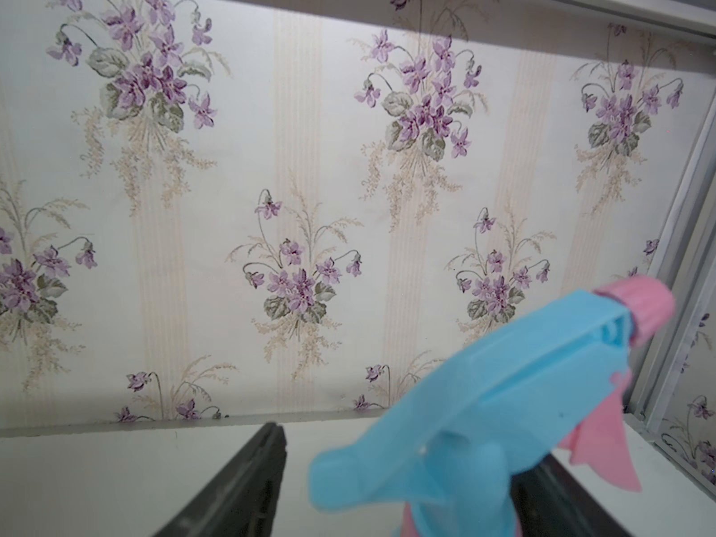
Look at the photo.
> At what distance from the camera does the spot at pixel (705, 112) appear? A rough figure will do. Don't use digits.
Twenty-nine centimetres
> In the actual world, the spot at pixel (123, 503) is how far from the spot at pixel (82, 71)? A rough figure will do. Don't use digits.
Thirty centimetres
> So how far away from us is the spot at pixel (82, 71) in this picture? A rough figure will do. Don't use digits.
Twenty-six centimetres
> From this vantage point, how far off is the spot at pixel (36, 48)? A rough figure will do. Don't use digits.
Twenty-five centimetres
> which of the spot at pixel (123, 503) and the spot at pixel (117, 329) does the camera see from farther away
The spot at pixel (117, 329)
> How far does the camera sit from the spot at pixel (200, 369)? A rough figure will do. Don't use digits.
Thirty-three centimetres
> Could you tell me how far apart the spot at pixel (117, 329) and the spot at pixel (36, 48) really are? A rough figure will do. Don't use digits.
Twenty-two centimetres
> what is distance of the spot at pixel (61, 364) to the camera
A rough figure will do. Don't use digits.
Thirty-two centimetres
